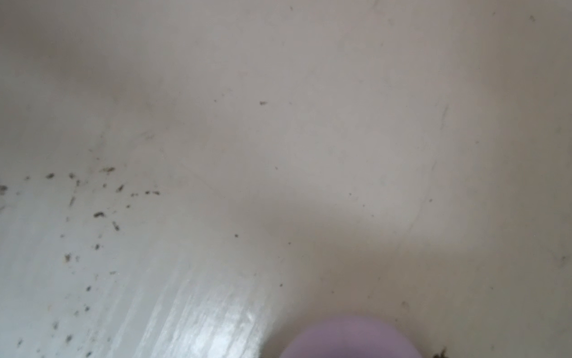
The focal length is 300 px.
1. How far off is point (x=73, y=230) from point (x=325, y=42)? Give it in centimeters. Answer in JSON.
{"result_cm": 9.7}
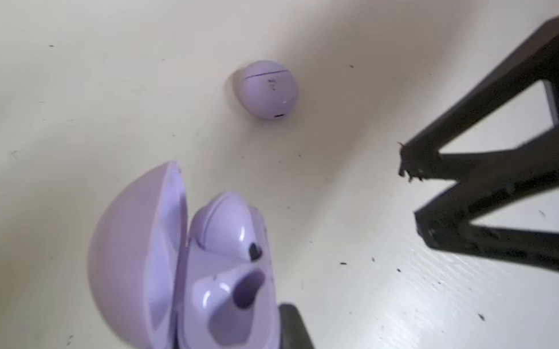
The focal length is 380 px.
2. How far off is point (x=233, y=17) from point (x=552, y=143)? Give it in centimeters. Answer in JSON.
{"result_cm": 28.9}
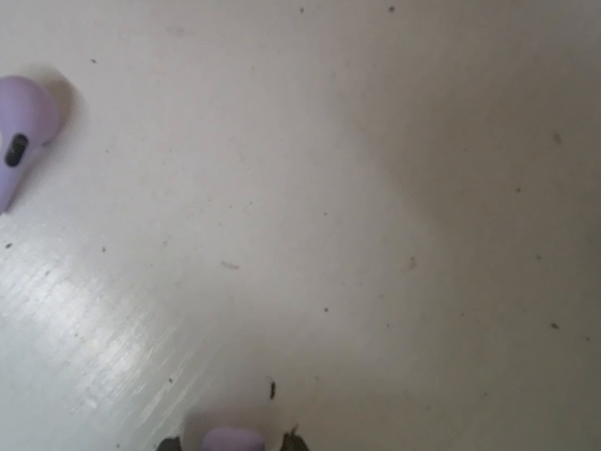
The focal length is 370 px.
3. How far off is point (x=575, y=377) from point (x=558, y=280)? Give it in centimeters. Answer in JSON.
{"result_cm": 2.6}
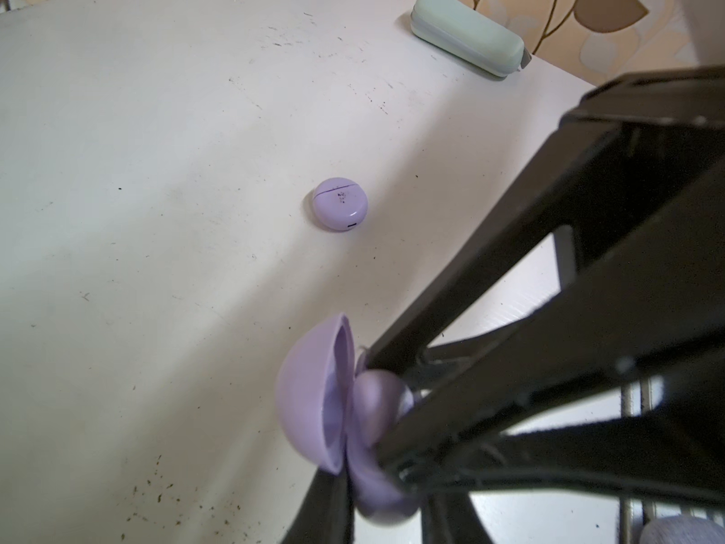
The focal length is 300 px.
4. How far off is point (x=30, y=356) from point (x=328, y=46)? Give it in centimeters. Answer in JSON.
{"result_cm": 43.2}
